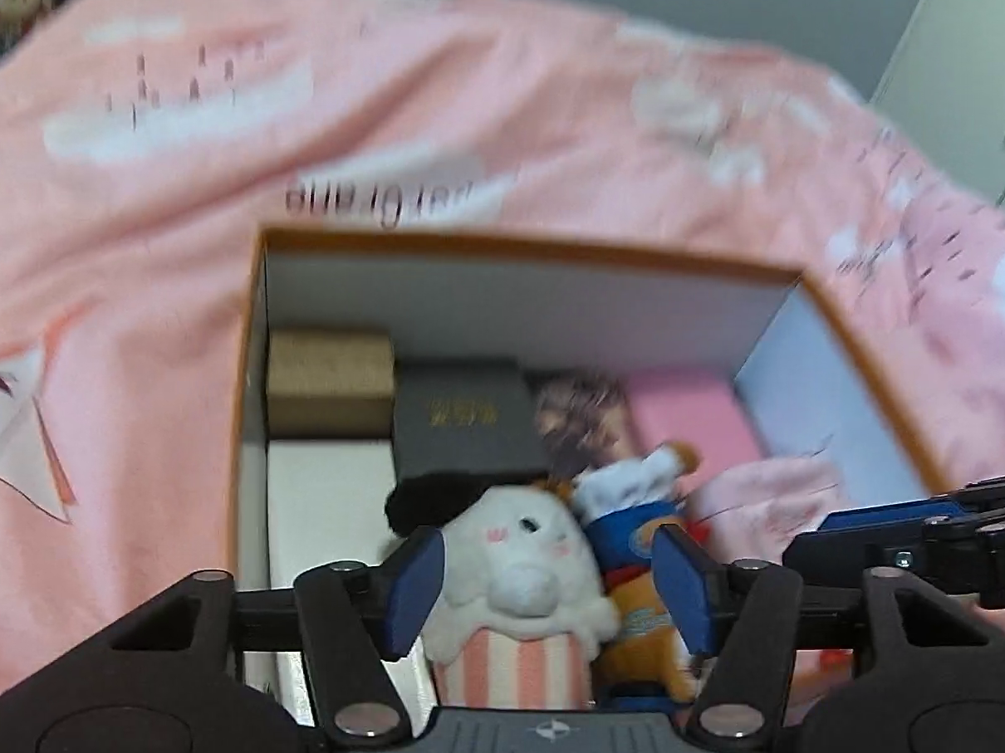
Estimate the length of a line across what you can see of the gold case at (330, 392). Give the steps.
Physical size ≈ 5.0 cm
Endpoints: (329, 437), (332, 330)
Size in the image = √((332 - 329)² + (437 - 330)²) = 107 px
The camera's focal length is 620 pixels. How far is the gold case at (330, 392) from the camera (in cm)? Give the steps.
Depth = focal length × physical size / size in the image = 620 × 5.0 / 107 = 29.0 cm
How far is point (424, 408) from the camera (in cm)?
30.1
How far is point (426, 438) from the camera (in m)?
0.290
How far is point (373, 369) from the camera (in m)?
0.277
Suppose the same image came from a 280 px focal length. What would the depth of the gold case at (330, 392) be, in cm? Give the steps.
Depth = focal length × physical size / size in the image = 280 × 5.0 / 107 = 13.1 cm
